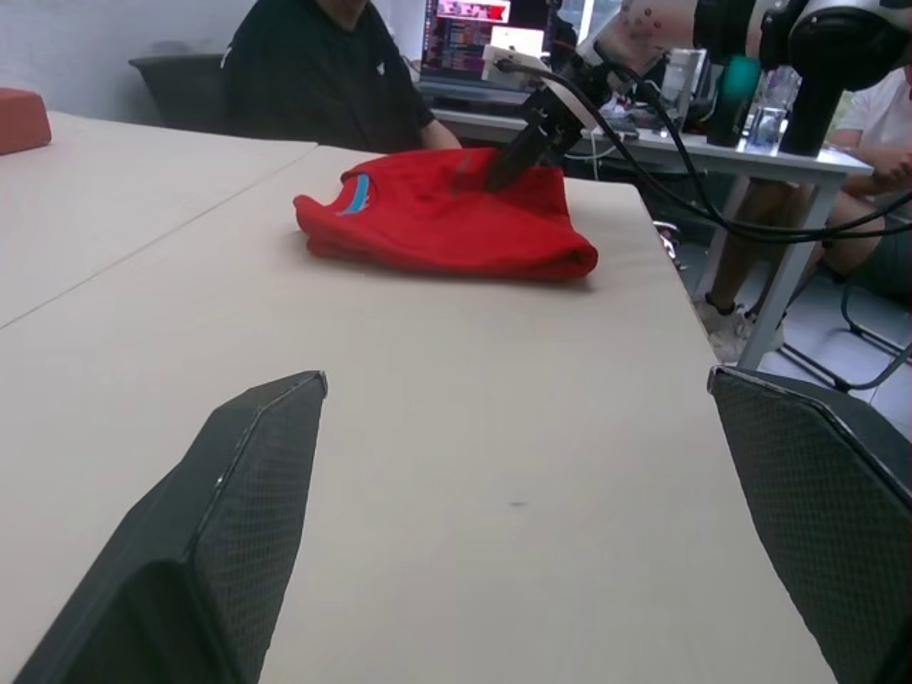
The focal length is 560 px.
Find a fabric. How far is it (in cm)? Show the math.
Location: (305, 79)
Endpoints: (225, 70), (409, 79)
Span in pixels = √((409 - 225)² + (79 - 70)²) = 184 px
Actual span ≈ 30.4 cm
Depth = focal length × actual span / span in pixels = 560 × 30.4 / 184 = 92.5 cm
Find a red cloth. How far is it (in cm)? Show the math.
Location: (409, 210)
Endpoints: (295, 204), (568, 217)
Span in pixels = √((568 - 295)² + (217 - 204)²) = 273 px
Actual span ≈ 22.5 cm
Depth = focal length × actual span / span in pixels = 560 × 22.5 / 273 = 46.2 cm
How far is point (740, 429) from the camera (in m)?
0.091
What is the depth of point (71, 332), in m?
0.283
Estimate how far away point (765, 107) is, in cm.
104.5
